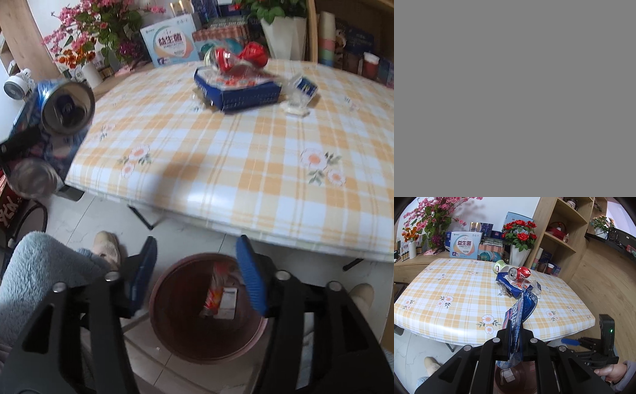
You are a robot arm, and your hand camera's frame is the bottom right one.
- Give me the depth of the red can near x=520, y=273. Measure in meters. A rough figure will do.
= 0.38
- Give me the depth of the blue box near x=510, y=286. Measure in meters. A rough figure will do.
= 0.38
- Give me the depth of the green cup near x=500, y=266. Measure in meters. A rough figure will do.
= 0.48
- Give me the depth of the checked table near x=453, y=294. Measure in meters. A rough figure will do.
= 0.31
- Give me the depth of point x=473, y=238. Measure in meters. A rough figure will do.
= 0.60
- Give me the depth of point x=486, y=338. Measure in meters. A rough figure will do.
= 0.24
